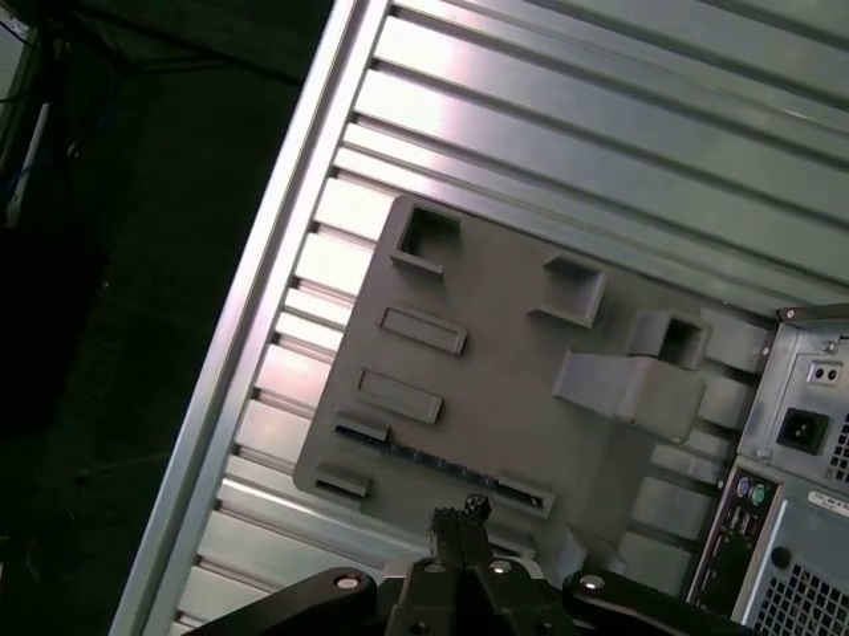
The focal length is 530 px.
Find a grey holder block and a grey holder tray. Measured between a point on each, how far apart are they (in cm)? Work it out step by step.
Grey holder block: pixel (670, 337), depth ~ 33.6 cm
Grey holder tray: pixel (441, 410), depth ~ 34.5 cm
Gap across the image ~ 15.5 cm
Depth gap = 34.5 - 33.6 = 0.9 cm
Distance = sqrt(gap across the image**2 + depth gap**2) = sqrt(15.5**2 + 0.9**2) = 15.5 cm
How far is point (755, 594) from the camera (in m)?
0.284
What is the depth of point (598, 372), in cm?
26.3
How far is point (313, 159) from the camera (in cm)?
35.7
